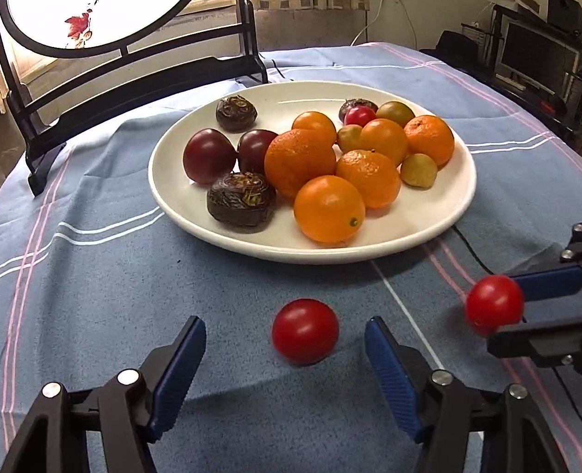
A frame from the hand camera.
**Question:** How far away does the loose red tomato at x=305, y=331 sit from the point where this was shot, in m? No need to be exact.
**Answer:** 0.11

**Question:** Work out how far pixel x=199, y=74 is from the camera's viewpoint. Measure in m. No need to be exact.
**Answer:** 0.34

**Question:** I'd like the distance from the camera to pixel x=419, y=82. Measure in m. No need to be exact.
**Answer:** 0.40

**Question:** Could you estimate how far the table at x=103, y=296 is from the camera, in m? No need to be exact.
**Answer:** 0.15

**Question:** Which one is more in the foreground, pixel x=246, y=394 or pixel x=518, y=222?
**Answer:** pixel x=246, y=394

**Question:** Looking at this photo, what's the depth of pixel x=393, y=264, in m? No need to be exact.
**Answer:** 0.16

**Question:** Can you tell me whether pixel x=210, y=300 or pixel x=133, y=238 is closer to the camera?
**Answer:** pixel x=210, y=300

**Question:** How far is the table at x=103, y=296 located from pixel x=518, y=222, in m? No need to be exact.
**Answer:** 0.31

